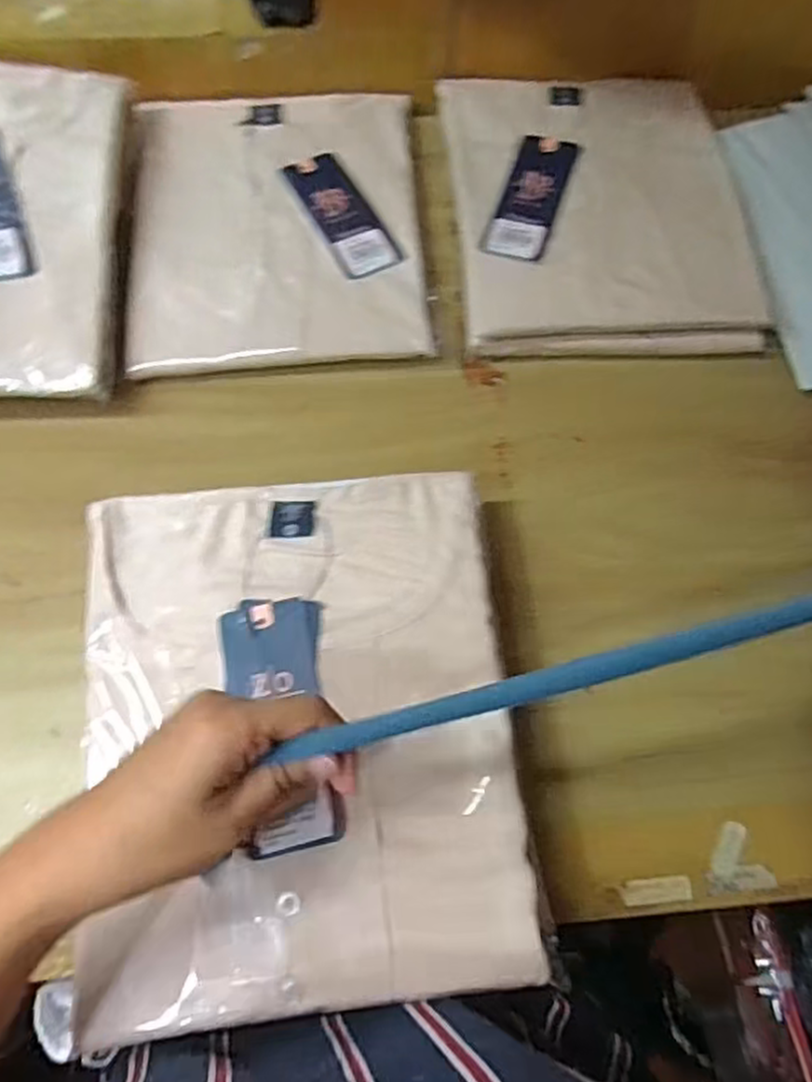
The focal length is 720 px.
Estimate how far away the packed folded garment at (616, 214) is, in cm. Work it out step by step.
Endpoints: (456, 221), (745, 221)
Actual size ≈ 21.2 cm
Size in pixels = 745 - 456 = 289 px
Depth = focal length × actual size / size in pixels = 720 × 21.2 / 289 = 52.8 cm
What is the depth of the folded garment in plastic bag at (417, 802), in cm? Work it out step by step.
Endpoints: (305, 484), (305, 1015)
Actual size ≈ 26.2 cm
Size in pixels = 1015 - 484 = 531 px
Depth = focal length × actual size / size in pixels = 720 × 26.2 / 531 = 35.5 cm
